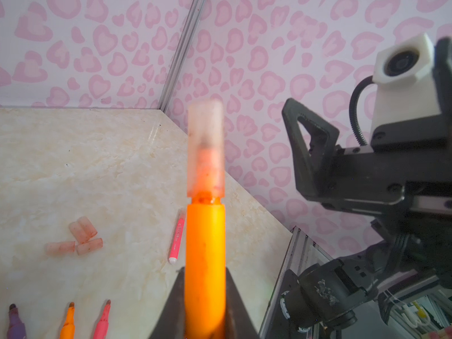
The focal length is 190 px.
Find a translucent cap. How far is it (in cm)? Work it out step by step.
Location: (212, 159)
Endpoints: (188, 148), (223, 148)
Apparent span = 223 - 188 = 35 px
Real span ≈ 1.4 cm
Depth = focal length * real span / apparent span = 190 * 1.4 / 35 = 7.6 cm
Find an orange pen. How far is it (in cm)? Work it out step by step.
Location: (205, 234)
Endpoints: (187, 219), (225, 219)
Apparent span = 225 - 187 = 38 px
Real span ≈ 1.4 cm
Depth = focal length * real span / apparent span = 190 * 1.4 / 38 = 7.0 cm
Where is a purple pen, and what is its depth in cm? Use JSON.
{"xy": [16, 327], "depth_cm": 21.5}
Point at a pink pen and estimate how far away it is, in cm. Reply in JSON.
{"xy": [175, 249], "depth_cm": 37.8}
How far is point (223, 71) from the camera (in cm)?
71.4
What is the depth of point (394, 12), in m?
0.457
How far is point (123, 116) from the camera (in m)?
0.668
